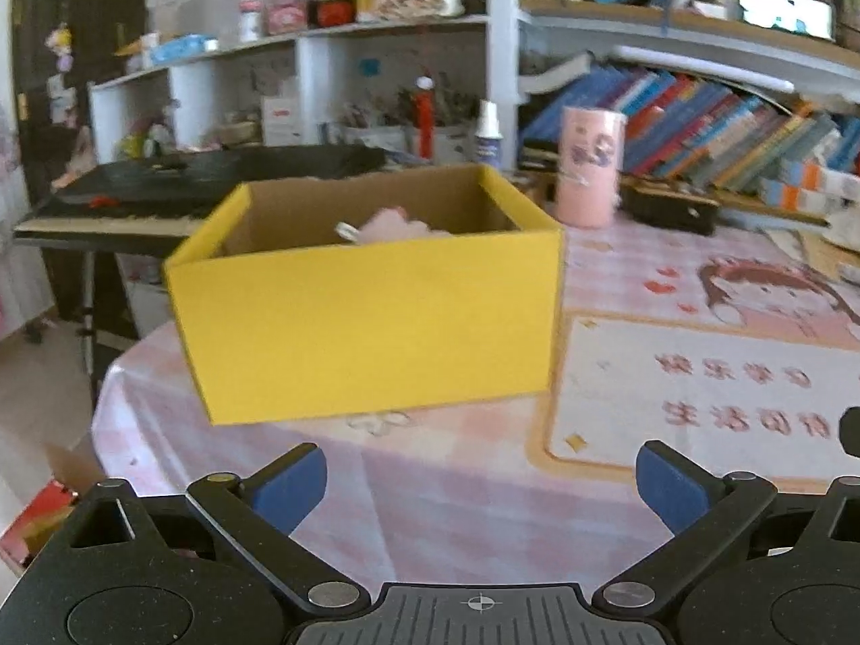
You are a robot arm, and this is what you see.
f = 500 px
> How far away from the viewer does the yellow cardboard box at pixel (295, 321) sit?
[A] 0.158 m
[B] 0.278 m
B
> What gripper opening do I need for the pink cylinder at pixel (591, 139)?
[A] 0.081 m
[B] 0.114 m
A
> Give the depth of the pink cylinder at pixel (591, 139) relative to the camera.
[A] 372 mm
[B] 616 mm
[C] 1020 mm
B
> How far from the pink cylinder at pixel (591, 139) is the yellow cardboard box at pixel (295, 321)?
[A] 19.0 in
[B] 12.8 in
A
